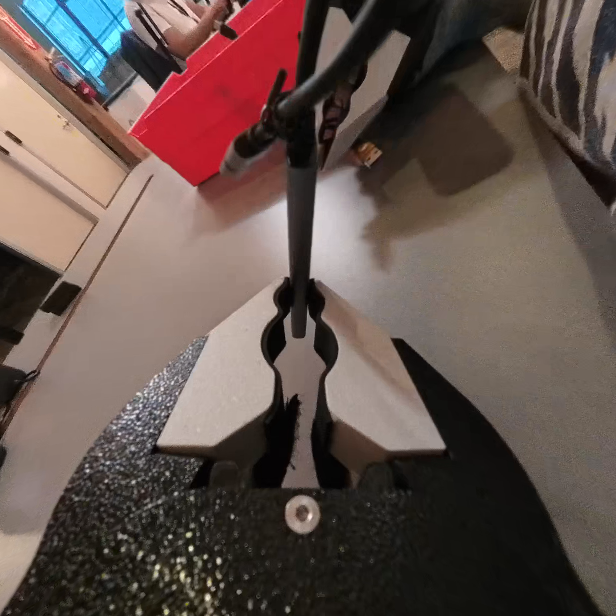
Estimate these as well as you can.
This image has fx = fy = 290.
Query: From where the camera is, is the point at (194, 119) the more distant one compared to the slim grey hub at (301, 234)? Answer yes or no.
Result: Yes.
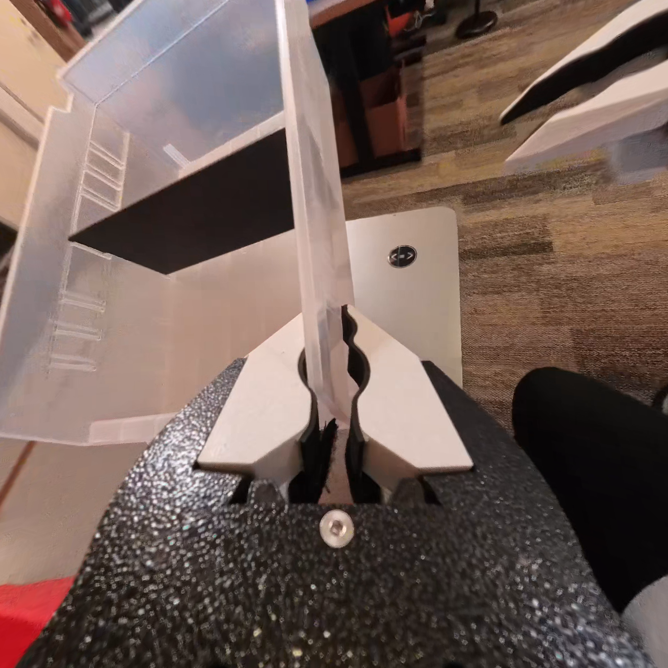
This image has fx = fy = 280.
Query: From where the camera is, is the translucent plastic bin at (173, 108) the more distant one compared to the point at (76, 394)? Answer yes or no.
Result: Yes.
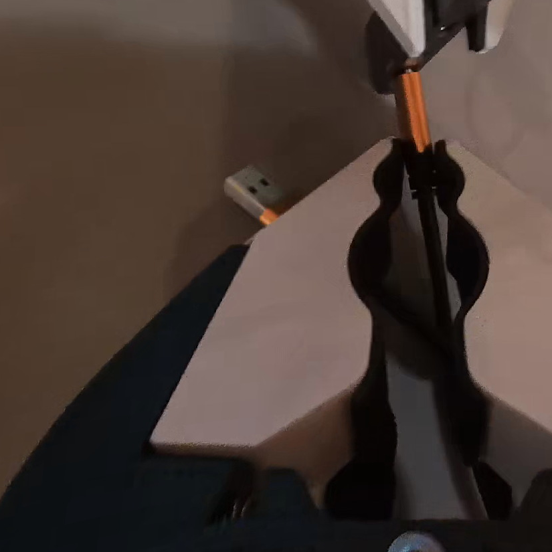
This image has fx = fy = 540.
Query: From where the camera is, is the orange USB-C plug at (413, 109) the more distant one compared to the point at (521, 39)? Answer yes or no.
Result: No.
